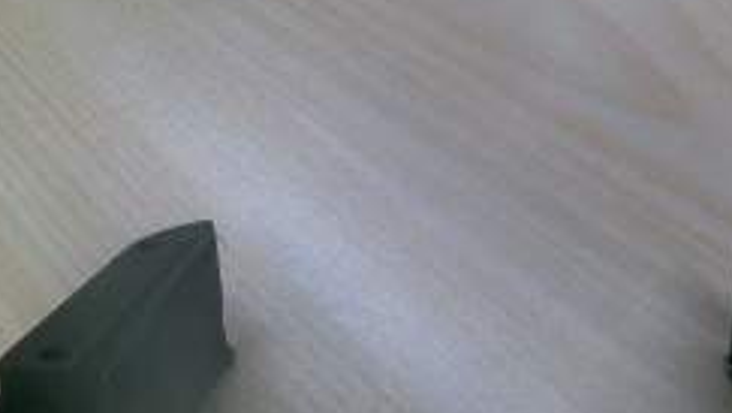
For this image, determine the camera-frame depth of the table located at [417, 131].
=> It's 12.1 cm away.
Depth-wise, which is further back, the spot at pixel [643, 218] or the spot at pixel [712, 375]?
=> I'd go with the spot at pixel [643, 218].
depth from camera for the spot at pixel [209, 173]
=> Roughly 12.0 cm.
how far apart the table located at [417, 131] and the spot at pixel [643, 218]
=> Looks like 4.3 cm.
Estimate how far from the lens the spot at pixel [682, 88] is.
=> 12.3 cm or so.
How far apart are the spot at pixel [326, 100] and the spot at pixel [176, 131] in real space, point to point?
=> 2.8 cm or so.
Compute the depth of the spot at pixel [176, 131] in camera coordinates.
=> Estimated at 12.5 cm.
